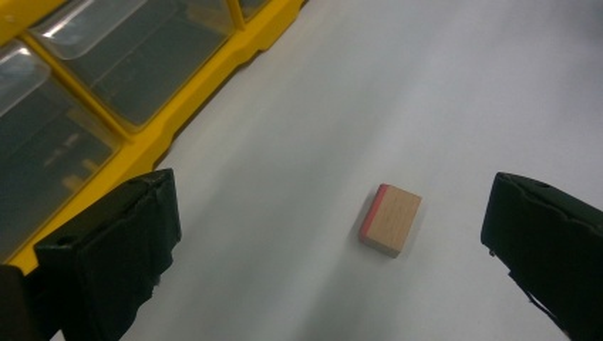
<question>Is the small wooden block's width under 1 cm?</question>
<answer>No.</answer>
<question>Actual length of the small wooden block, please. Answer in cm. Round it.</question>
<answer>4</answer>
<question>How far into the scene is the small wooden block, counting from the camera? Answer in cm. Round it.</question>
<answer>17</answer>
